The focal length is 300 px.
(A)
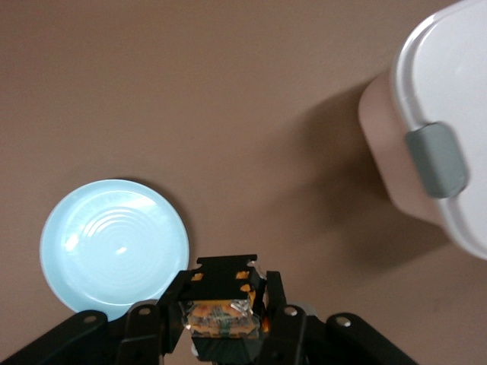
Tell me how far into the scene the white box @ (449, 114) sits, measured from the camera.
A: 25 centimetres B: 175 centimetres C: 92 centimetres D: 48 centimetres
A
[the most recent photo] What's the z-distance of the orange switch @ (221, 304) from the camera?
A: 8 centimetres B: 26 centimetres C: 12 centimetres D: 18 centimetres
C
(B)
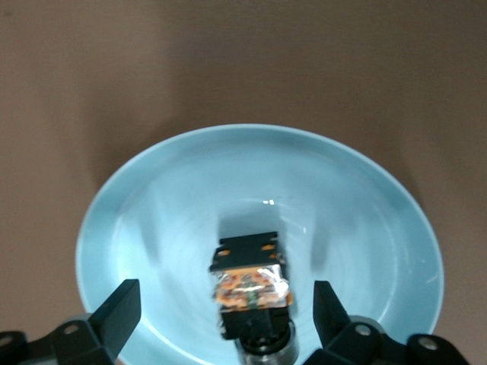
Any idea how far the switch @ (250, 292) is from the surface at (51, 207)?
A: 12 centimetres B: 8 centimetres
A
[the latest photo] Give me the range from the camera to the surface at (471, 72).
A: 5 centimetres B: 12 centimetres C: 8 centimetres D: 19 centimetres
B
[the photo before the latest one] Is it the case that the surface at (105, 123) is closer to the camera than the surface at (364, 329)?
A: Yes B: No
B
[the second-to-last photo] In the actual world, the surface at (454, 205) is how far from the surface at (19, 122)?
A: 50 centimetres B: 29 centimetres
A
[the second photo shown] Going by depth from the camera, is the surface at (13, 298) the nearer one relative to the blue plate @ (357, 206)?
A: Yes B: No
B
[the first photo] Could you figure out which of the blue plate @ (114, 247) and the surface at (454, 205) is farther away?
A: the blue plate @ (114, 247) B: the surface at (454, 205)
A
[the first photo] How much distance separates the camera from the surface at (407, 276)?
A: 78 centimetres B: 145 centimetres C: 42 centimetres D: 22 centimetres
C
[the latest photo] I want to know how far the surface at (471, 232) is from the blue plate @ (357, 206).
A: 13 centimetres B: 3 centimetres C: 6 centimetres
C
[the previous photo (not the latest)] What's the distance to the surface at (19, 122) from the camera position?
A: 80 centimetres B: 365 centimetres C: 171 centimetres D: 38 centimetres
D
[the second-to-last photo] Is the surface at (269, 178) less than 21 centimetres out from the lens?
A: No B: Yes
A
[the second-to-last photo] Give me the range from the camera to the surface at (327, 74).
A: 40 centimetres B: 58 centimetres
A
